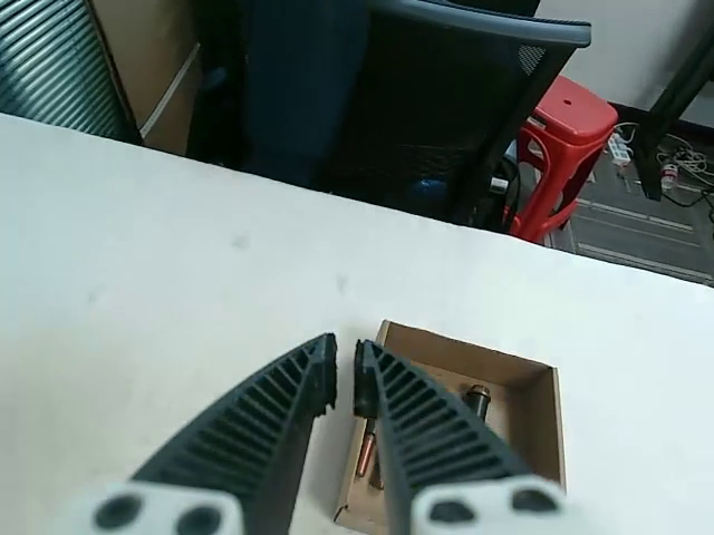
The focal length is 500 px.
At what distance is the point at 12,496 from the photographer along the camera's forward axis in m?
0.333

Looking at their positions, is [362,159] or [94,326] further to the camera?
[362,159]

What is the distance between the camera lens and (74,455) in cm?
35.5

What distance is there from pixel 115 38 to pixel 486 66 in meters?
0.913

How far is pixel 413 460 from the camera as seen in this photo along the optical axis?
9.0 cm

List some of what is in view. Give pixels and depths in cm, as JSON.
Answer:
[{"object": "cardboard box", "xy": [528, 375], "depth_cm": 42.7}, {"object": "dark chair", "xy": [446, 100], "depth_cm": 68.3}, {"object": "red stool", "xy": [563, 145], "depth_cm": 126.5}]

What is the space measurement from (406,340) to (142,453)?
21.5cm

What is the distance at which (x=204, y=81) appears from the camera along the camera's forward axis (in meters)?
0.795

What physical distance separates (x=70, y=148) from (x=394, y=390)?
54.9 centimetres

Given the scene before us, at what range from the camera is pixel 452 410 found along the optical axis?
0.338 ft

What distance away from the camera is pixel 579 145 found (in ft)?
4.134

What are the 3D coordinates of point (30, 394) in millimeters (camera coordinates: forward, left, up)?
(376, 251, -94)

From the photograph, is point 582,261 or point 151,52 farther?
point 151,52

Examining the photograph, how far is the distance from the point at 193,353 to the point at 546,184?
46.44 inches

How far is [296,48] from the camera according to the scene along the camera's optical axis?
1.677ft

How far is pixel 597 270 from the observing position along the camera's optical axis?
21.63 inches

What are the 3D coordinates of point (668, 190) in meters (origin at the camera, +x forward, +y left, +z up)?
(1.846, -1.100, 0.284)

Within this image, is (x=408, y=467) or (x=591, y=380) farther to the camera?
(x=591, y=380)
